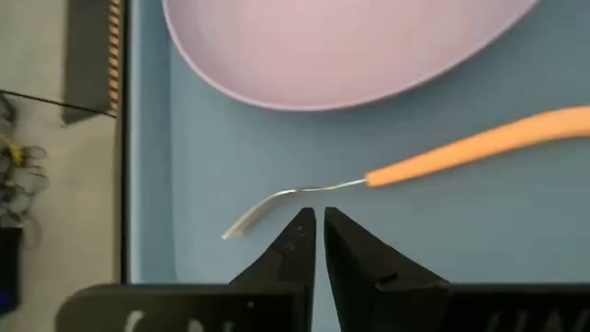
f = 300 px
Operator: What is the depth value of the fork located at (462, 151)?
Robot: 142 mm
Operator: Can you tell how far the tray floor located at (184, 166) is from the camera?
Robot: 224 mm
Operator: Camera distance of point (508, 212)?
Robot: 142 mm
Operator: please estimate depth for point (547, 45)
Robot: 141 mm
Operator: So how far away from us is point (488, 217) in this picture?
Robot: 145 mm
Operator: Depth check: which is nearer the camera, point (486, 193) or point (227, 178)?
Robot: Point (486, 193)
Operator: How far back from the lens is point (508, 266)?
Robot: 140 mm
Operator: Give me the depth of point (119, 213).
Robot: 224 mm
